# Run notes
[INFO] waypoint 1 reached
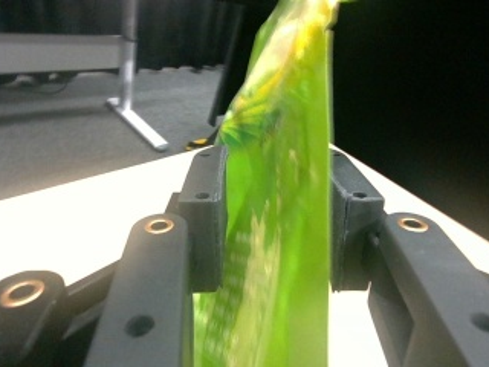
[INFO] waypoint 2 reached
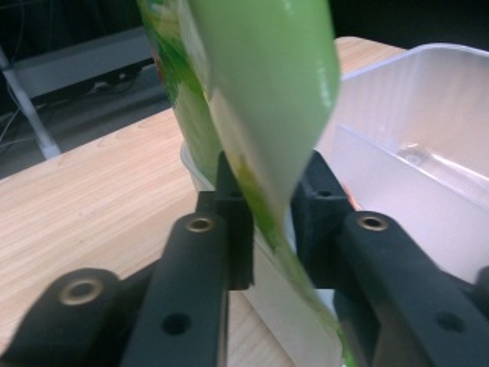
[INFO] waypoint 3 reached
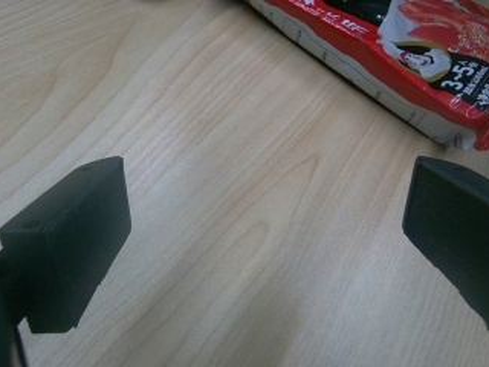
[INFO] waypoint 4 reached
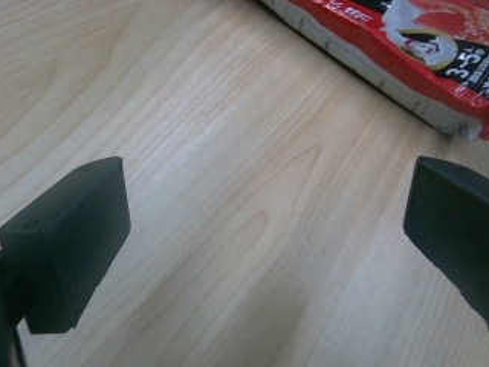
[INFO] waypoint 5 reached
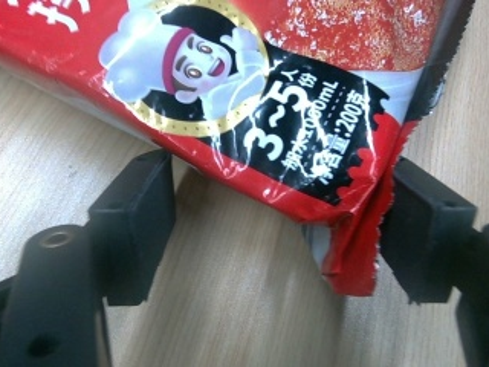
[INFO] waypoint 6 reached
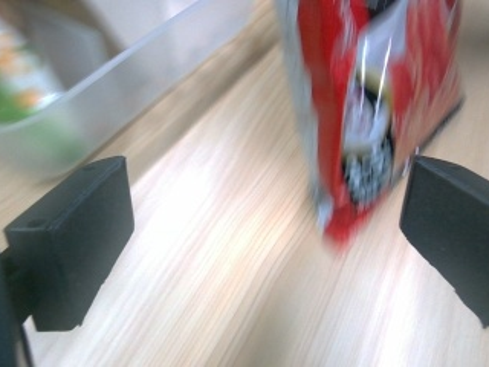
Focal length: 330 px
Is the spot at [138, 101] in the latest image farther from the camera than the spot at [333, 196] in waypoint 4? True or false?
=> True
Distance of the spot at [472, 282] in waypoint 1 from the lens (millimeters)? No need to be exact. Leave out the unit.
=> 58
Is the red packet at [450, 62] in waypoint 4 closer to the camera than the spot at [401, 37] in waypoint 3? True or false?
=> True
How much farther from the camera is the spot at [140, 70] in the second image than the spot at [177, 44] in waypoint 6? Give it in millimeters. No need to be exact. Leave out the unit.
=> 1842
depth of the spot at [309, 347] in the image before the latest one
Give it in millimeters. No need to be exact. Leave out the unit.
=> 97
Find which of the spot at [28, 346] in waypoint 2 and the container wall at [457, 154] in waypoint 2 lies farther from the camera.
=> container wall at [457, 154] in waypoint 2
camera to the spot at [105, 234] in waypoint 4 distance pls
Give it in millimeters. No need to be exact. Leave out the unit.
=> 81
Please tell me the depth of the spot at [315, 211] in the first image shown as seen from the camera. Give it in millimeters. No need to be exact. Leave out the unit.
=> 78
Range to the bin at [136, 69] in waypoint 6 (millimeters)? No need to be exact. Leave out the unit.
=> 188
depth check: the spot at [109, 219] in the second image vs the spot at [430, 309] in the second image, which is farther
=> spot at [109, 219] in the second image
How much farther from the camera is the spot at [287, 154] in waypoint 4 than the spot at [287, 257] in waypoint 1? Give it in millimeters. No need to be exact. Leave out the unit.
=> 83
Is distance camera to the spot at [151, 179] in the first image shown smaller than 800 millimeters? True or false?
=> True
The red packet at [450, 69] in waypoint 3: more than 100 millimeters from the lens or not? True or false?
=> True
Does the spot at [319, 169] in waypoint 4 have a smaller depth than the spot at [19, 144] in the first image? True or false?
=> True
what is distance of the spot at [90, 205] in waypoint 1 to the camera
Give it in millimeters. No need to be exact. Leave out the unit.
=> 318
